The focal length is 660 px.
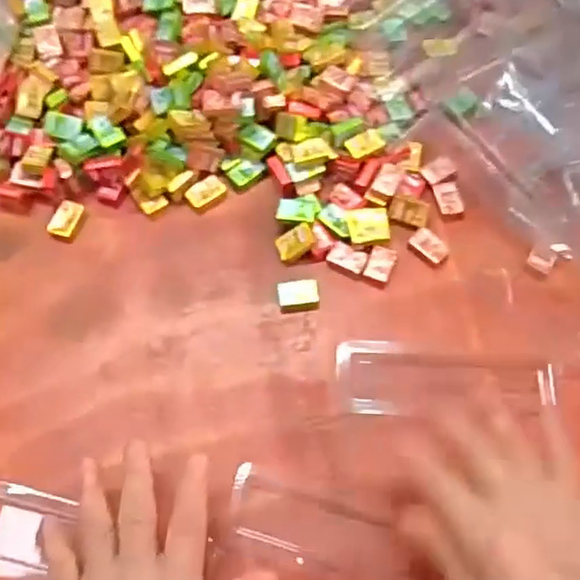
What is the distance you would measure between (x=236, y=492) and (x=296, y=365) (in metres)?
0.086

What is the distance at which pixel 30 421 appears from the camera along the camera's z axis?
39.8 centimetres

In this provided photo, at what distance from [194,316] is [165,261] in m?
0.046

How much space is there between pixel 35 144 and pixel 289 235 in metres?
0.191

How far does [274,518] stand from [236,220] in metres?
0.200

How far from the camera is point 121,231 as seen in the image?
45.7 centimetres

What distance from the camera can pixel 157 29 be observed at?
515 millimetres

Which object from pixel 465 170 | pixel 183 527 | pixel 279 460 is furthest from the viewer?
pixel 465 170

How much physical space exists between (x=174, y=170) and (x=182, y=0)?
0.534 feet

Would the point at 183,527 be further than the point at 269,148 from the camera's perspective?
No

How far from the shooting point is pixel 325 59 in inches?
19.16

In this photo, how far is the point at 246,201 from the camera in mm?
466

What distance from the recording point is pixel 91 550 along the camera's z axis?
329 millimetres

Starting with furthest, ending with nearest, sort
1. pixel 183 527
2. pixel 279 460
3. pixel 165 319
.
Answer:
pixel 165 319 > pixel 279 460 > pixel 183 527

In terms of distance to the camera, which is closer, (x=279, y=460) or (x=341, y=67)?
(x=279, y=460)

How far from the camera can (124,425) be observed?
393 millimetres

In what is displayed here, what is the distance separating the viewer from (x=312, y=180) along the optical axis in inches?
18.27

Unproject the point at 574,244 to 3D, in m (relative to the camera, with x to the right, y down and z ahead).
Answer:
(0.189, -0.030, 0.434)

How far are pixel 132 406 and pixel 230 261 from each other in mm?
116

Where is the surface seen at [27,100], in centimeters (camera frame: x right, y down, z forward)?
(-18.7, -13.5, 47.2)

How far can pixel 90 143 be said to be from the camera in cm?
45.4

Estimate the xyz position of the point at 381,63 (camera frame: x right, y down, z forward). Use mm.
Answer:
(71, -176, 512)
